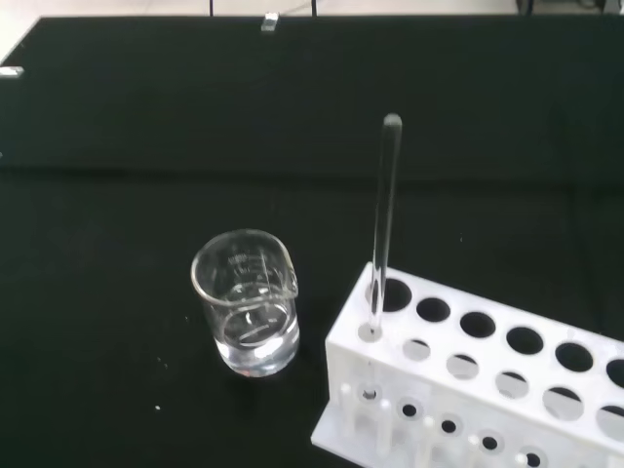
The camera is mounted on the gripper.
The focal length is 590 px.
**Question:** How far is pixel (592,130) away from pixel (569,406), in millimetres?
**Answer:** The distance of pixel (592,130) from pixel (569,406) is about 325 mm.

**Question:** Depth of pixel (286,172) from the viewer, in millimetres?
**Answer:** The z-distance from the camera to pixel (286,172) is 612 mm.

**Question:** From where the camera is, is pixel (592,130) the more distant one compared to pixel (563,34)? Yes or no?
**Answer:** no

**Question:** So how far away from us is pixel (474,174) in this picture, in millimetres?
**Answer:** Pixel (474,174) lies at roughly 592 mm from the camera.

